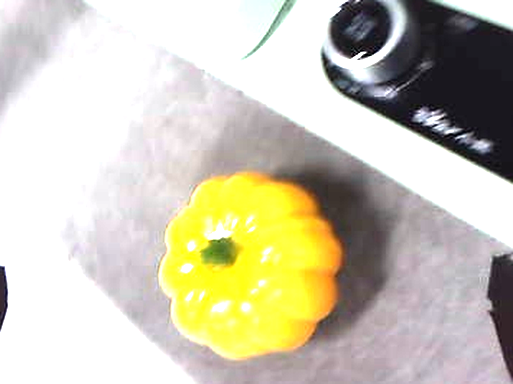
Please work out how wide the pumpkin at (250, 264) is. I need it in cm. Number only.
8.0
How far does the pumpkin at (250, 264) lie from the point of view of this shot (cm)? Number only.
27.0
